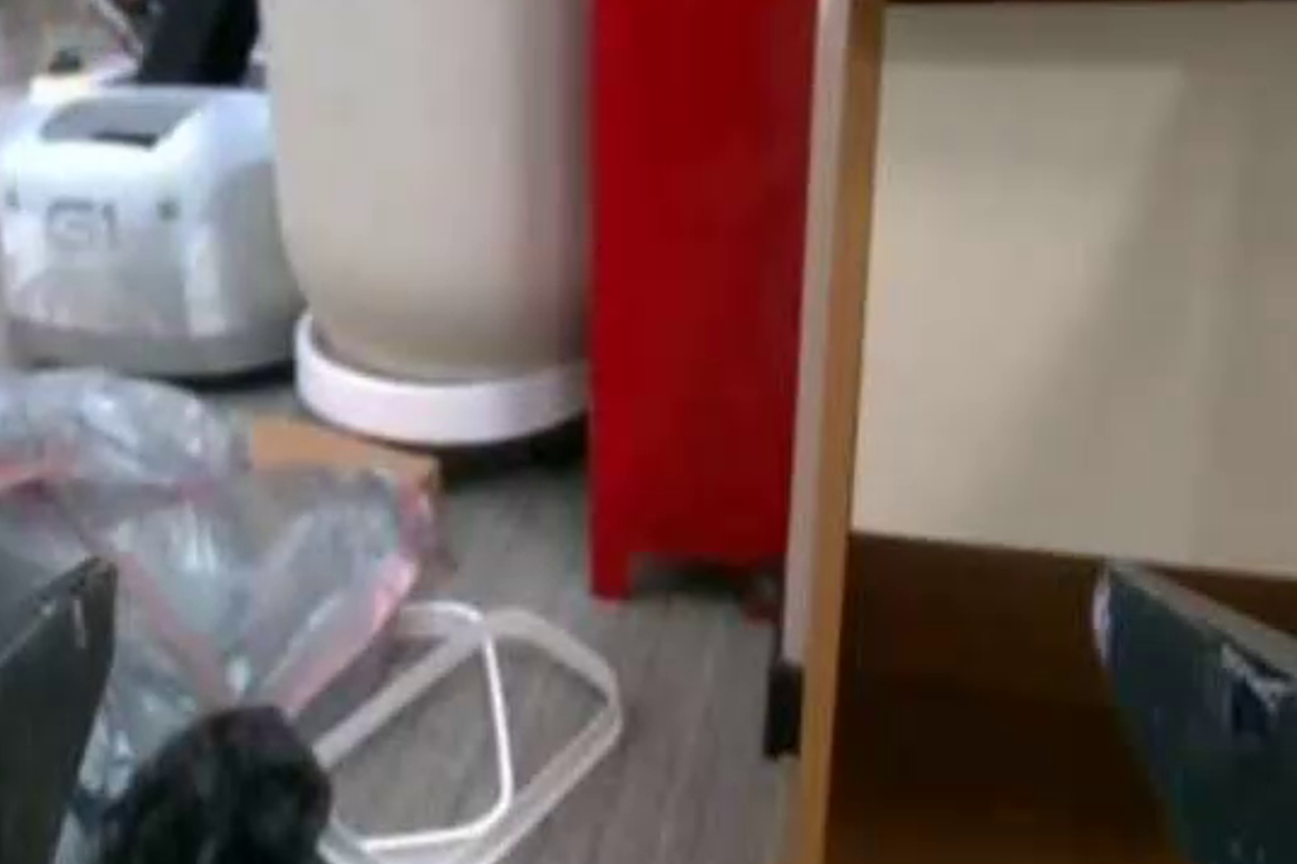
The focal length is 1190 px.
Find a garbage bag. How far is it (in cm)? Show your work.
Position in the image: (214, 833)
Edges: (105, 861), (310, 861)
Size in the image = 310 − 105 = 205 px
Physical size ≈ 11.7 cm
Depth = focal length × physical size / size in the image = 1190 × 11.7 / 205 = 67.9 cm
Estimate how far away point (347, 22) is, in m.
1.017
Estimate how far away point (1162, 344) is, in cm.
39.1
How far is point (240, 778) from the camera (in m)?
0.685
